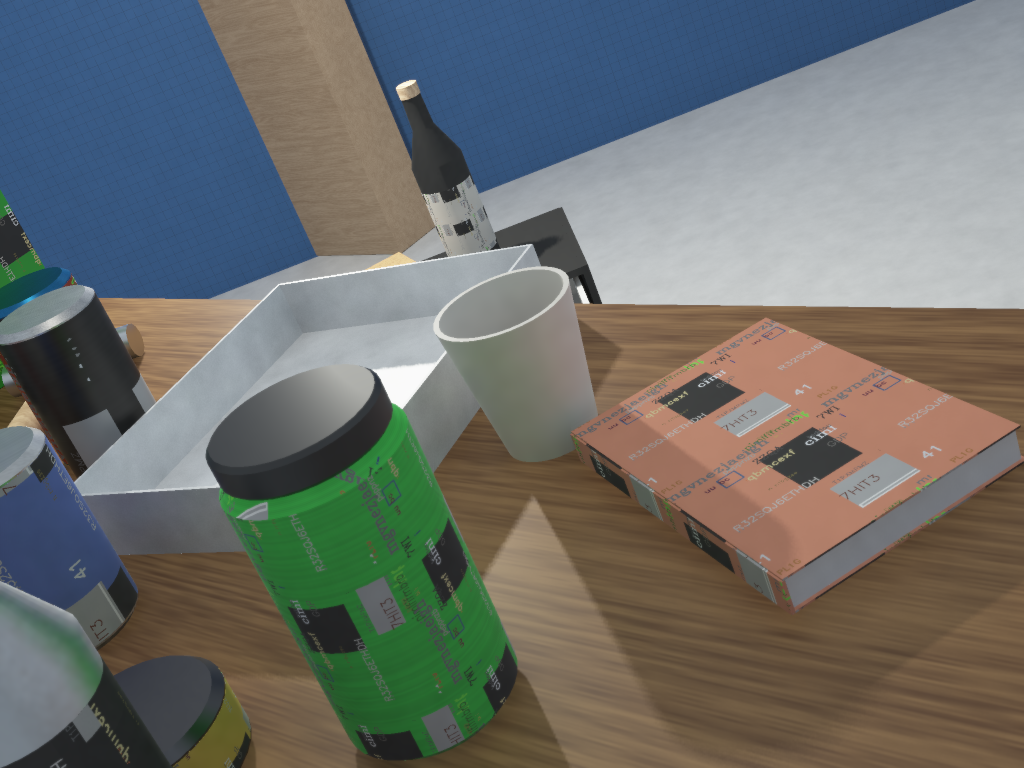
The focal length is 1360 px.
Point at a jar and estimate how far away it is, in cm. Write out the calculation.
Pixel: (364, 561)
Opposite edges: (277, 383), (448, 749)
Apparent size = √((448 - 277)² + (749 - 383)²) = 404 px
Actual size ≈ 15.8 cm
Depth = focal length · actual size / apparent size = 1360 · 15.8 / 404 = 53.2 cm
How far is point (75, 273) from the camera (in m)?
3.69
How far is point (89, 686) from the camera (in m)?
0.47
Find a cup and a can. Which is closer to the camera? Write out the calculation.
Cup: at (522, 359), depth ≈ 66.8 cm
Can: at (75, 372), depth ≈ 81.3 cm
Compare the depths: 66.8 < 81.3
Answer: cup
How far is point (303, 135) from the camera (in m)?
3.47
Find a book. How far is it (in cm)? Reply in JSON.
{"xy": [795, 458], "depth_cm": 59.4}
